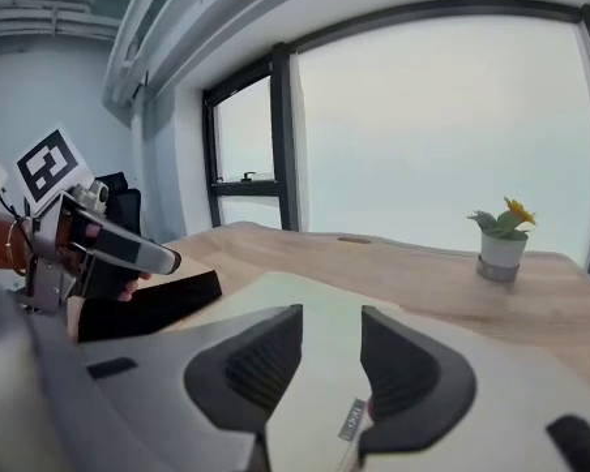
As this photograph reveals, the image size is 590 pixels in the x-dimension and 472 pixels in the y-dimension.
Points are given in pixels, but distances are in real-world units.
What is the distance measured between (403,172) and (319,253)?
1.961ft

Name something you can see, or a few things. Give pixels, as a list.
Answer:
- board (315, 322)

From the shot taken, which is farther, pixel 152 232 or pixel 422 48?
pixel 152 232

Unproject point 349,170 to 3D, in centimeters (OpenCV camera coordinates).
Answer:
(28.2, -34.8, 97.6)

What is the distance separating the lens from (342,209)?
1.07m

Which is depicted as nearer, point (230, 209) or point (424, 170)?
point (424, 170)

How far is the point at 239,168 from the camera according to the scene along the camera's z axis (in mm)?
1530

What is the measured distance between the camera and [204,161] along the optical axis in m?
1.67

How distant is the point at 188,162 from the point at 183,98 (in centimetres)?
55.9

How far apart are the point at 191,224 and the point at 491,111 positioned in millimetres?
2138

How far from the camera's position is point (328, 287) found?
1.339 ft

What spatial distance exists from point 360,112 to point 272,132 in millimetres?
546

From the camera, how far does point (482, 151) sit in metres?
0.55

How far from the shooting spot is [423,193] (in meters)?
0.77

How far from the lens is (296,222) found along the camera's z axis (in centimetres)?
125.9

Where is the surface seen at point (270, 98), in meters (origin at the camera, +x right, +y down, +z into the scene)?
(-0.173, -0.826, 1.039)

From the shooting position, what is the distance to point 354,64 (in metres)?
0.76
